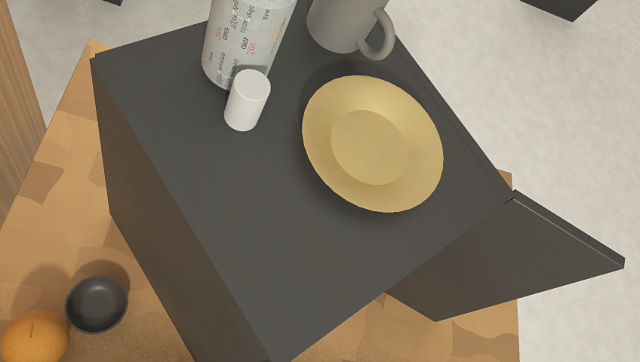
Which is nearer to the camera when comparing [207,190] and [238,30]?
[238,30]

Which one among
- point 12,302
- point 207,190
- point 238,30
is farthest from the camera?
point 12,302

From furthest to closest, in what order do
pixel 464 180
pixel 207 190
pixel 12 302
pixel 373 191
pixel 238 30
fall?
pixel 12 302, pixel 464 180, pixel 373 191, pixel 207 190, pixel 238 30

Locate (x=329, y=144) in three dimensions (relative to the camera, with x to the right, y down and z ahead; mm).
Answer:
(9, -35, 468)

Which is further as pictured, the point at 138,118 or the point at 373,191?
the point at 373,191

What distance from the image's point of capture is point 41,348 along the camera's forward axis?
24.08 inches

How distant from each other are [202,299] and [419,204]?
0.757 ft

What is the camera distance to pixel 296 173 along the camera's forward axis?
450 mm

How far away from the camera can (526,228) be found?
0.552m

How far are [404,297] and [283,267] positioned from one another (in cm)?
48.4

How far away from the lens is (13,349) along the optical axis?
604mm

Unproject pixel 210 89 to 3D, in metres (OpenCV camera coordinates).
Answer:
(-0.101, -0.084, 0.456)

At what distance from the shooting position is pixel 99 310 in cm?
70.7

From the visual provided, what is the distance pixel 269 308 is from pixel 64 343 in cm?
39.4

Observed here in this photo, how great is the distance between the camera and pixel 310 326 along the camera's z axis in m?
0.398

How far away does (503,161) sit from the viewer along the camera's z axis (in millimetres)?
2300

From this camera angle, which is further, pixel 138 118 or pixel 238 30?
pixel 138 118

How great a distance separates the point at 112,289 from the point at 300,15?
18.77 inches

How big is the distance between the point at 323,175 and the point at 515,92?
2.344 m

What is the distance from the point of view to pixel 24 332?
610 millimetres

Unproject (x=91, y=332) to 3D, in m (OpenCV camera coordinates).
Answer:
(-0.312, 0.207, 0.677)

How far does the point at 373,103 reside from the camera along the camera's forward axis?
0.502 m

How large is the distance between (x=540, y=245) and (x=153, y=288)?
53.6 cm
